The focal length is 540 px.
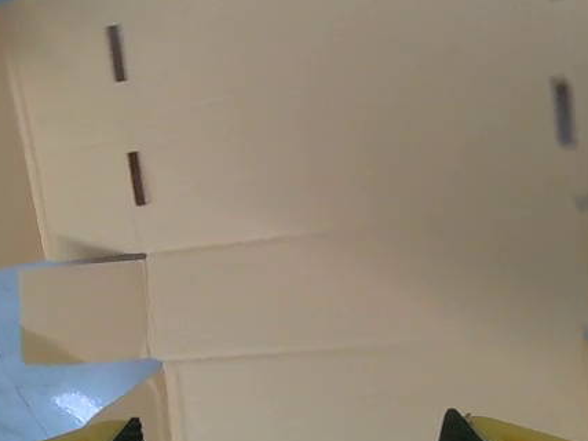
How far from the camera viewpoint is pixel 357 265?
17.9 centimetres

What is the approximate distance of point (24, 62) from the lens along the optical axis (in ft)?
0.726

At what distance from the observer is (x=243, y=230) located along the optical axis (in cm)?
18.9

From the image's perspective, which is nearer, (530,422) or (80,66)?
(530,422)

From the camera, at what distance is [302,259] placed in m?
0.183

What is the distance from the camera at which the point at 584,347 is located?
161 millimetres

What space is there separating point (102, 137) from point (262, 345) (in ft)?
0.326

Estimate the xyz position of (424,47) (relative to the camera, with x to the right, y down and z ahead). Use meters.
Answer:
(0.043, -0.056, 0.179)

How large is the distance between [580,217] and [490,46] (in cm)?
6.0

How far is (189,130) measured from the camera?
0.197 m

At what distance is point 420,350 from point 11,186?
16.5 centimetres

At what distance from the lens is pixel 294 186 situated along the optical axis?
18.6cm

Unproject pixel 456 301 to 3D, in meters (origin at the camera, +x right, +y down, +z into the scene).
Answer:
(0.051, 0.025, 0.170)

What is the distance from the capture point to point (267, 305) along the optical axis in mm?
185

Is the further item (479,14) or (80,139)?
(80,139)

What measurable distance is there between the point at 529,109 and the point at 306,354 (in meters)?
0.105

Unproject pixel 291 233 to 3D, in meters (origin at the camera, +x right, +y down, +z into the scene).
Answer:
(-0.001, 0.005, 0.185)

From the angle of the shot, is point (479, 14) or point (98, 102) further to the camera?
point (98, 102)

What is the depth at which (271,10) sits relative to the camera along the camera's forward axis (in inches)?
7.61

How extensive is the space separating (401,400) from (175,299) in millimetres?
86
